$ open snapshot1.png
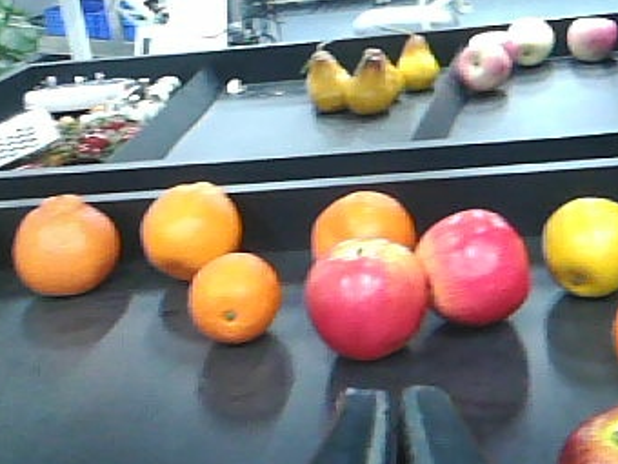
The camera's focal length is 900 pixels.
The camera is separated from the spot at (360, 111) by 1400 millimeters.
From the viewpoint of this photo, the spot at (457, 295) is 694 millimeters away.
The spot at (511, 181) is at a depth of 880 millimeters.
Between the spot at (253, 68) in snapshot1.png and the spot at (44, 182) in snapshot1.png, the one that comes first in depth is the spot at (44, 182) in snapshot1.png.
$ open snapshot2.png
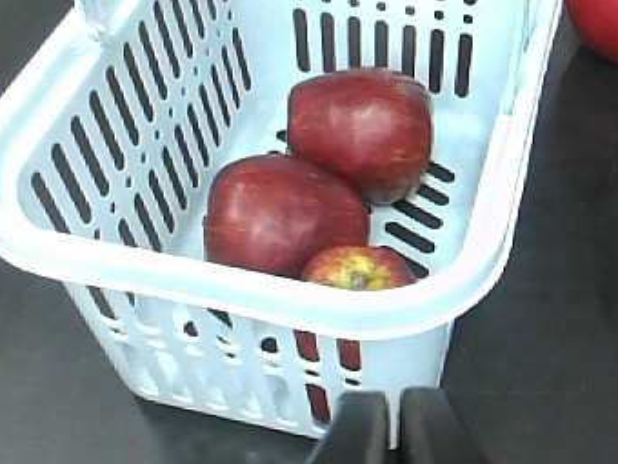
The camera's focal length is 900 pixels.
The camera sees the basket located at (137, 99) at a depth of 422 millimeters.
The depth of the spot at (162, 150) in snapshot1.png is 1355 millimeters.
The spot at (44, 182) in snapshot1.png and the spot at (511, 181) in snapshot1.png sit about 544 millimeters from each other.
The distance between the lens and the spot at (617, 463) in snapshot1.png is 433 millimeters.
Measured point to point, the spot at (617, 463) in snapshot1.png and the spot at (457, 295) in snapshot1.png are 271 millimeters apart.
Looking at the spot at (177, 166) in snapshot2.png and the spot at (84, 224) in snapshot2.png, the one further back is the spot at (177, 166) in snapshot2.png.
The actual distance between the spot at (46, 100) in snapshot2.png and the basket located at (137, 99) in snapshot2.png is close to 62 millimeters.
